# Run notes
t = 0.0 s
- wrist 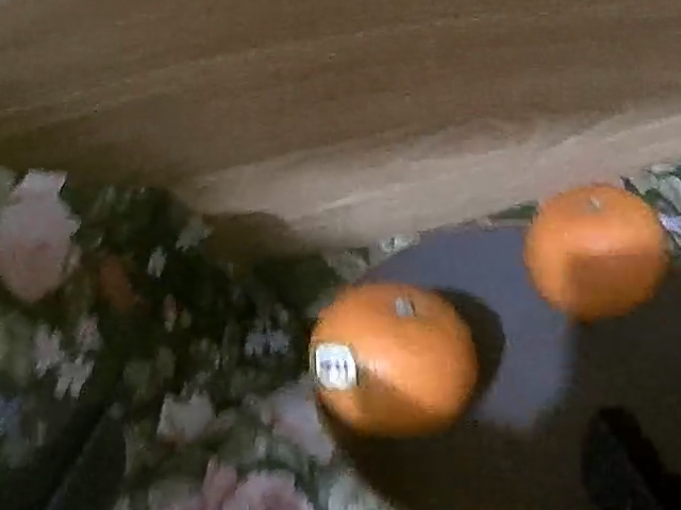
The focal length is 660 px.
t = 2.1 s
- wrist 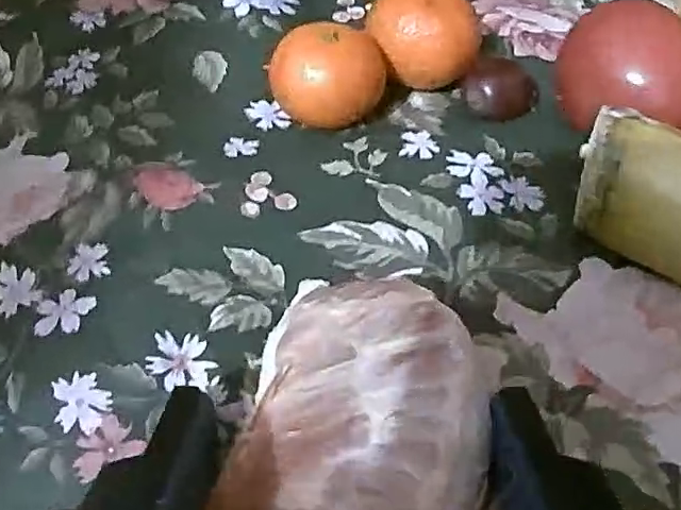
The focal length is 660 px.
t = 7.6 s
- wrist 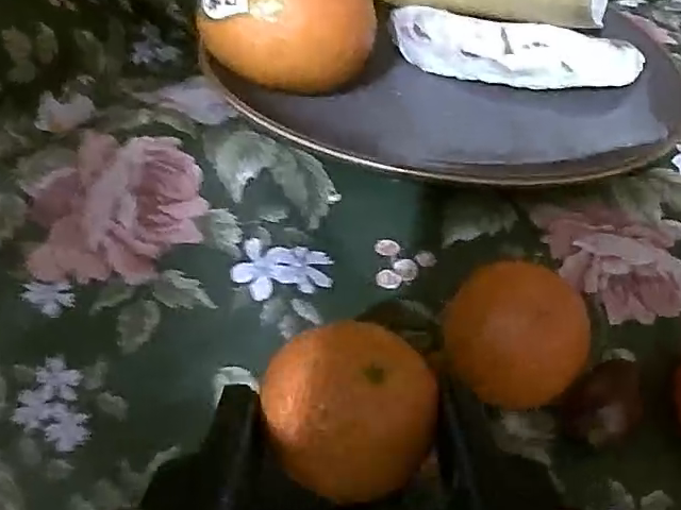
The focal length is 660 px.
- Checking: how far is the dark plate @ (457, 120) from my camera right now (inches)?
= 9.1
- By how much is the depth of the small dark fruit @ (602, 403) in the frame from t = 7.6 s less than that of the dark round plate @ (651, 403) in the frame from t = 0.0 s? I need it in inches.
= 4.1
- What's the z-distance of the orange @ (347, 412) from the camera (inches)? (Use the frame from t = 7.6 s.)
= 4.3
